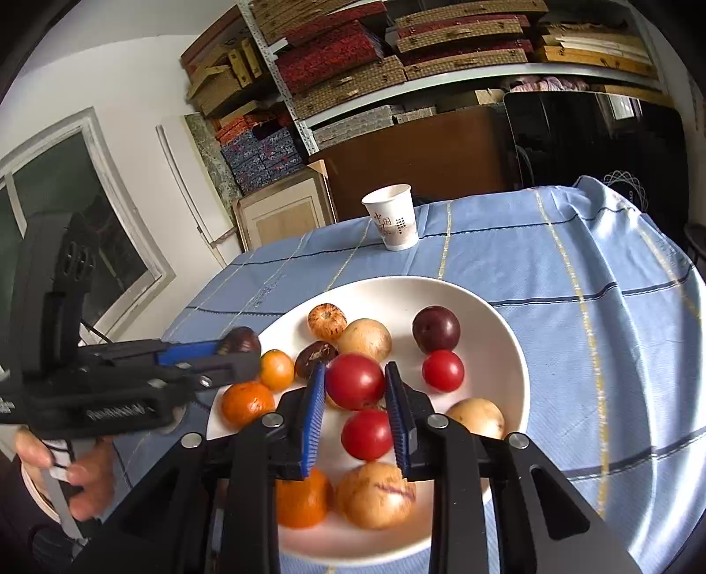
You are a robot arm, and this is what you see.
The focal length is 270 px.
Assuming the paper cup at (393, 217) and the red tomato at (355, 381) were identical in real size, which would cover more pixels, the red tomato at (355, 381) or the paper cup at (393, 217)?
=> the red tomato
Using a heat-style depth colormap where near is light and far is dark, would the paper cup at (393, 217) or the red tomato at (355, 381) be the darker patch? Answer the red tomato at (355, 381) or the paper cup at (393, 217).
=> the paper cup
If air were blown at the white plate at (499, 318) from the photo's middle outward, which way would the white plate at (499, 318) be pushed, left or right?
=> right
